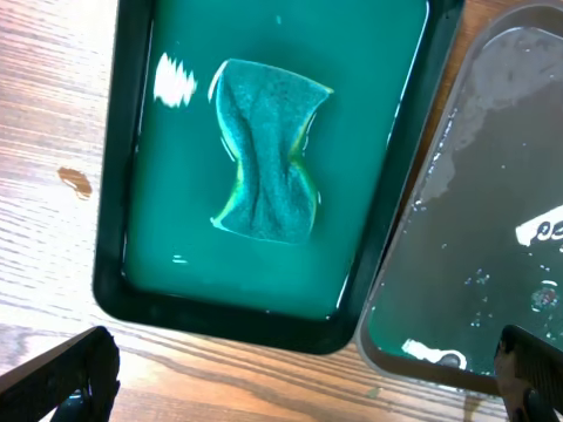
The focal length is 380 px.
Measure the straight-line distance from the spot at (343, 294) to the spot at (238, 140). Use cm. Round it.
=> about 15 centimeters
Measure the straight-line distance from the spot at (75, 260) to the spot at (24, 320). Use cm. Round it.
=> about 7 centimeters
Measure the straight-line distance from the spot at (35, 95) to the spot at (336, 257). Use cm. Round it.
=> about 24 centimeters
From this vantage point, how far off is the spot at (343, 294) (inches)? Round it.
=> about 12 inches
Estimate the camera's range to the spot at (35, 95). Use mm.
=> about 263 millimeters
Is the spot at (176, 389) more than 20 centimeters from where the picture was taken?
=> yes
